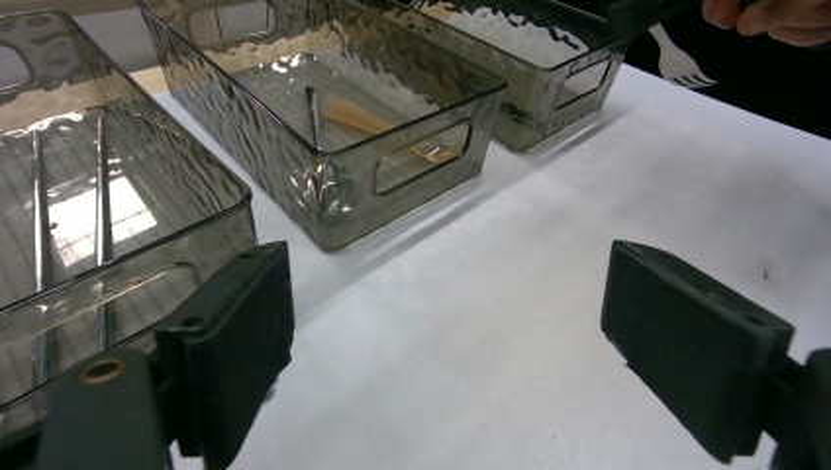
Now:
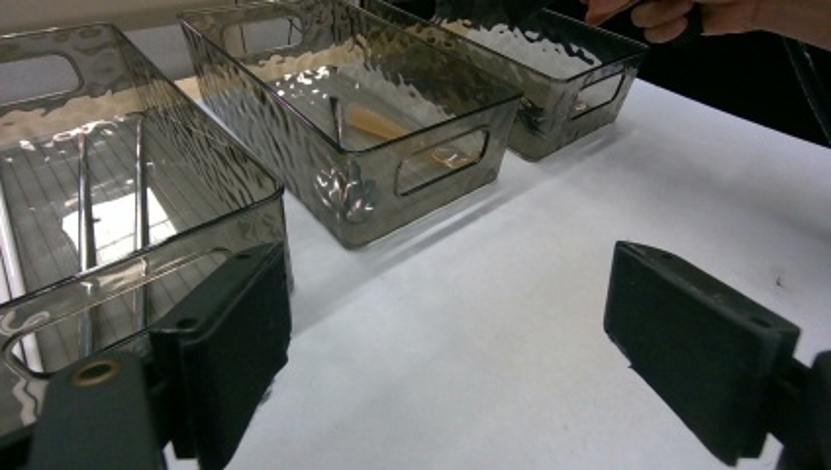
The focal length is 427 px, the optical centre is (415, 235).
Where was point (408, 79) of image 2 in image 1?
[387, 67]
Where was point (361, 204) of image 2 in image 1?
[338, 205]
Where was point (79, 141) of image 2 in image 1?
[33, 140]
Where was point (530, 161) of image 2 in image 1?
[515, 153]
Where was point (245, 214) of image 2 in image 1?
[213, 223]
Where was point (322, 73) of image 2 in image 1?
[297, 61]
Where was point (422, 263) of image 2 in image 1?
[404, 265]
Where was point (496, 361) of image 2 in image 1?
[483, 368]
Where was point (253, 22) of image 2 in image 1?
[226, 6]
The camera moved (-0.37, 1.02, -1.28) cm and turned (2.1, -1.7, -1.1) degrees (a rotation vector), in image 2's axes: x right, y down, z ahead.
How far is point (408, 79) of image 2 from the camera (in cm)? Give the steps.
In image 1: (387, 67)
Lens distortion: small
Without the rotation = (387, 67) rotated by (-2.1, 1.7, 1.1) degrees = (403, 85)
Parallax in y = 85 - 79 = 6 px, too small to triangulate
Estimated depth ≈ 39.2 cm
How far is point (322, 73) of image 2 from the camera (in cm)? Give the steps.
In image 1: (297, 61)
Lens distortion: small
Without the rotation = (297, 61) rotated by (-2.1, 1.7, 1.1) degrees = (315, 78)
Parallax in x = 315 - 322 = -7 px, too small to triangulate
Estimated depth ≈ 46.5 cm
